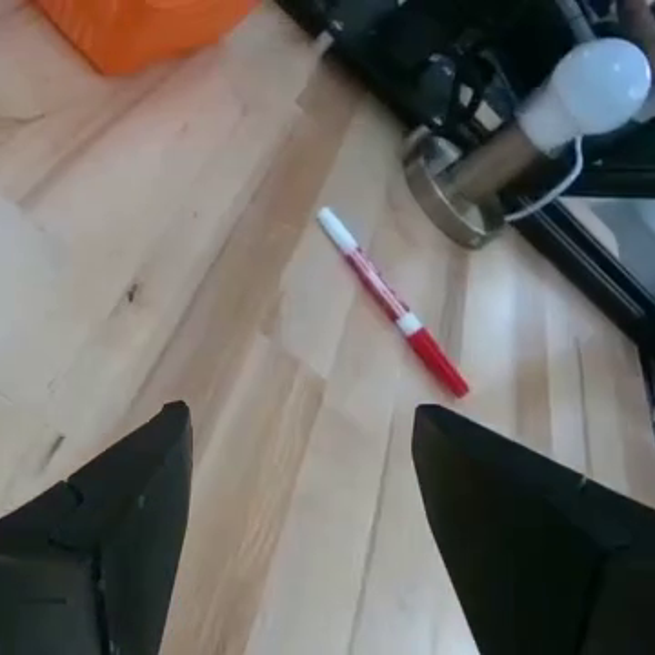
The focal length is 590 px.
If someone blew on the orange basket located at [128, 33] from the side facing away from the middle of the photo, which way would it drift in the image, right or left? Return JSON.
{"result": "right"}
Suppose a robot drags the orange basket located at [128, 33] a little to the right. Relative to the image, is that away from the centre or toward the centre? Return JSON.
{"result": "toward the centre"}
